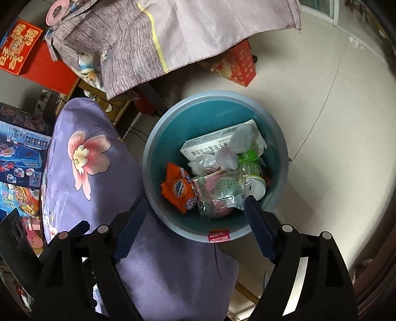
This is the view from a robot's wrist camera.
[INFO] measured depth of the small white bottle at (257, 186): 22.9 cm.
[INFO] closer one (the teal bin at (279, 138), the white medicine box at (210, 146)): The teal bin.
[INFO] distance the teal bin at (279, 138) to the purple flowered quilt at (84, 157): 33.2 cm.
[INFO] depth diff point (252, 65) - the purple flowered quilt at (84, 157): 33.3 cm.
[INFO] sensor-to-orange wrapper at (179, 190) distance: 25.3 cm.
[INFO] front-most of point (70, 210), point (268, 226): Point (268, 226).
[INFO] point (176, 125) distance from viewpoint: 28.0 cm.
